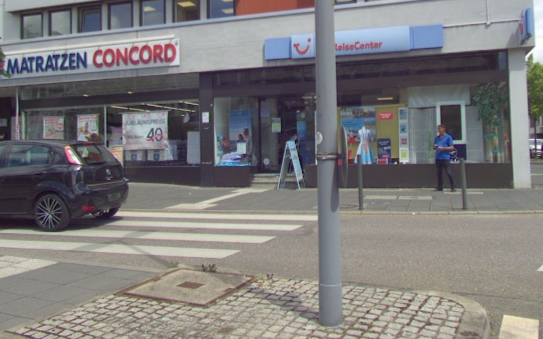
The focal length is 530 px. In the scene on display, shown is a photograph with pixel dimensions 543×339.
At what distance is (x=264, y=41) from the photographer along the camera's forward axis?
1513cm

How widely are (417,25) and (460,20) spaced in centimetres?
109

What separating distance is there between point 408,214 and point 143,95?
33.5 feet

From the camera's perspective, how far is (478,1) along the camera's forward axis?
1341 centimetres

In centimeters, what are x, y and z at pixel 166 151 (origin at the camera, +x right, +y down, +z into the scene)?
(-337, -58, 1698)

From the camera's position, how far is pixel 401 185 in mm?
14451

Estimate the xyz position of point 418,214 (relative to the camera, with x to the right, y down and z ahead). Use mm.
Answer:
(2539, 753, 9303)

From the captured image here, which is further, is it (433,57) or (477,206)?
(433,57)

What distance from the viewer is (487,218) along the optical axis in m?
8.94

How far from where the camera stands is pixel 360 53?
1427cm

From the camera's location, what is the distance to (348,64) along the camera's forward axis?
15.0 metres

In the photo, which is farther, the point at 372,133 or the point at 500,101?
the point at 372,133

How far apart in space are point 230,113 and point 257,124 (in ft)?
7.41

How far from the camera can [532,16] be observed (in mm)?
12373

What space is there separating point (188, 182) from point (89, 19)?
11.5 metres

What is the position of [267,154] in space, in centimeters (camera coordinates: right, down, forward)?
(-13, -52, 1854)

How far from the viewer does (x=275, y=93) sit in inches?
607

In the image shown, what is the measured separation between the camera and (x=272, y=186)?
51.5 ft

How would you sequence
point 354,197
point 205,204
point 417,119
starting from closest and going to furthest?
point 205,204, point 354,197, point 417,119

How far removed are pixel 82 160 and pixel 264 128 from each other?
948cm

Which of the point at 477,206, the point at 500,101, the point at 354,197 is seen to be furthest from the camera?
the point at 500,101

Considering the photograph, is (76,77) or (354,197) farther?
(76,77)

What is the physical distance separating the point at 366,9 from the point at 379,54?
1296mm
